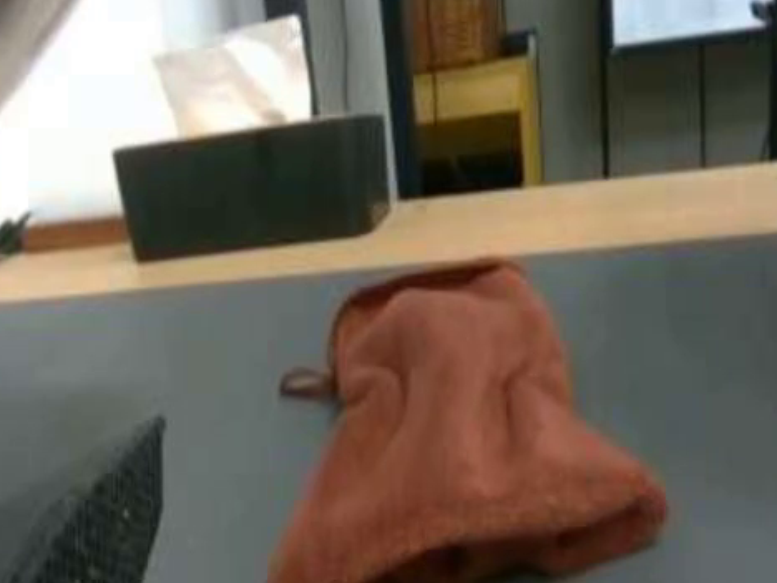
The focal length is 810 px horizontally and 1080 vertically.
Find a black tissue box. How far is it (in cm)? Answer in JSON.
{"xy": [279, 185], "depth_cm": 74.9}
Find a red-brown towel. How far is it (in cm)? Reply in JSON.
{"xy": [462, 470], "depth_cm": 22.8}
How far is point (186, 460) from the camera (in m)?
0.35
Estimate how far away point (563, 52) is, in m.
2.77
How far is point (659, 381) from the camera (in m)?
0.36
